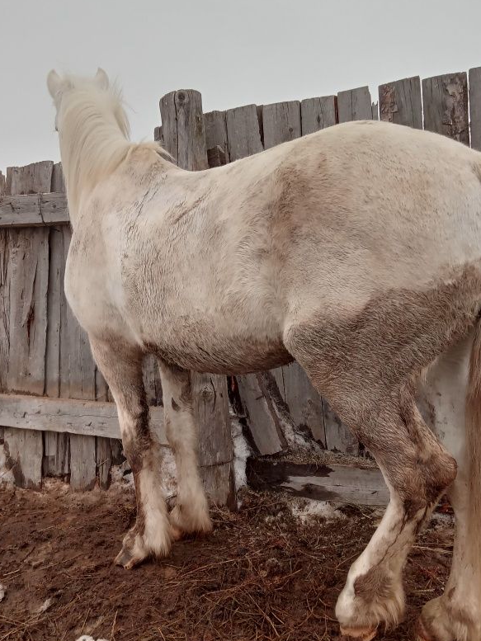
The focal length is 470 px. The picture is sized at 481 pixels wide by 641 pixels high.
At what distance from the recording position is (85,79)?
281cm

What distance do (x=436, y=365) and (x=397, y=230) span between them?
25.3 inches

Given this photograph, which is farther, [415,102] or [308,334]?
[415,102]

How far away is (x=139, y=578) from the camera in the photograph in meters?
2.28

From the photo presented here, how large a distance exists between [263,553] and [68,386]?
1.96 metres

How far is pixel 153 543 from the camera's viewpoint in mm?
2418

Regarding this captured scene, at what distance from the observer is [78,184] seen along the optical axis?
2.64 meters

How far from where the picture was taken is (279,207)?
1599 millimetres

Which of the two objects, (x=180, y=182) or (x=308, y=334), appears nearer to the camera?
(x=308, y=334)

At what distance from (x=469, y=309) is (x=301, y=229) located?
0.60 metres

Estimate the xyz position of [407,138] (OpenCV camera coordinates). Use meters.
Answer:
(0.54, -0.59, 1.53)

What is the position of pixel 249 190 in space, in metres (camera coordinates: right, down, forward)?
(0.03, -0.47, 1.68)

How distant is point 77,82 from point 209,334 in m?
1.99

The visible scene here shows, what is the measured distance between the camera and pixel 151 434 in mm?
2571

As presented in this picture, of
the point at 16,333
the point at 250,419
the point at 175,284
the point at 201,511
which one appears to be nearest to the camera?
the point at 175,284

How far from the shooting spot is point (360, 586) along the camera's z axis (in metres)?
1.71

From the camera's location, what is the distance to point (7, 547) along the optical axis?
2.69 m

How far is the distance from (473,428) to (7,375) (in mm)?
3443

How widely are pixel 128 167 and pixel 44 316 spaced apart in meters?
1.79

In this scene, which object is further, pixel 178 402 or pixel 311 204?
pixel 178 402

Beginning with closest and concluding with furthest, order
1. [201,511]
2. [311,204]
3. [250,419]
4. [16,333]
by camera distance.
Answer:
1. [311,204]
2. [201,511]
3. [250,419]
4. [16,333]

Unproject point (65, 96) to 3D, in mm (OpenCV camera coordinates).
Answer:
(-1038, -1331, 2706)

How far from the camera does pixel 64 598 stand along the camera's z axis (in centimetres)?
218
